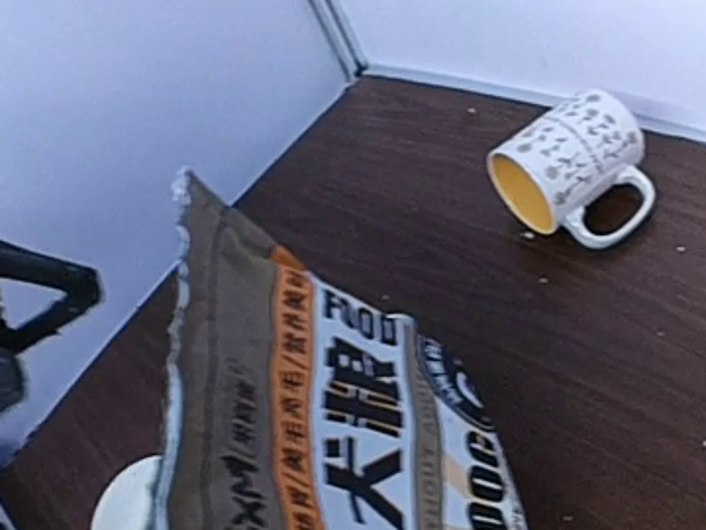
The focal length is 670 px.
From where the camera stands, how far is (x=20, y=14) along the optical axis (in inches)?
23.80

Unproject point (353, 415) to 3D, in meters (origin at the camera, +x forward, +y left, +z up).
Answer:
(0.280, 0.000, -0.064)

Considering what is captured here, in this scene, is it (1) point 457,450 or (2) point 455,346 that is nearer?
(1) point 457,450

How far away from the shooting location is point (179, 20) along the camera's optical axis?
0.737m

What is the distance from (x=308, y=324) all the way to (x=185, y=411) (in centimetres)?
9.3

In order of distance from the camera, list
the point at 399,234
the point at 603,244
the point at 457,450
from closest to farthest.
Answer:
the point at 457,450 → the point at 603,244 → the point at 399,234

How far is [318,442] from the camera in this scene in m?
0.262

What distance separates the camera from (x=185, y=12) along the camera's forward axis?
73.9 centimetres

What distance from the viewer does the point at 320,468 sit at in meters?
0.255

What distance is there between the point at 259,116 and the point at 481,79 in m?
0.286

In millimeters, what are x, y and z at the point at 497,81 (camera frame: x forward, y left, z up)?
(777, -173, 224)

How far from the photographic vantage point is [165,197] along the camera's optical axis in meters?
0.789

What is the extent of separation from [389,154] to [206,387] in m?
0.552

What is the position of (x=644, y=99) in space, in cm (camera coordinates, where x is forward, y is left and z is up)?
(63.5, -30.0, 17.7)

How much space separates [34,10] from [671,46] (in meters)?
0.636

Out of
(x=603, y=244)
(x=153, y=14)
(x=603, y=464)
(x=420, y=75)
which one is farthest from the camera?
(x=420, y=75)

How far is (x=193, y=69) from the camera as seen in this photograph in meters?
0.768

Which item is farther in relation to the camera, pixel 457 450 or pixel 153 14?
pixel 153 14

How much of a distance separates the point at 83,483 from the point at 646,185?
1.979 feet

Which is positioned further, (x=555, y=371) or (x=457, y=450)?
(x=555, y=371)

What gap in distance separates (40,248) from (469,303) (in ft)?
1.539

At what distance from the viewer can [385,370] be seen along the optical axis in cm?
31.2

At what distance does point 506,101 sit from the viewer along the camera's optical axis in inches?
28.85
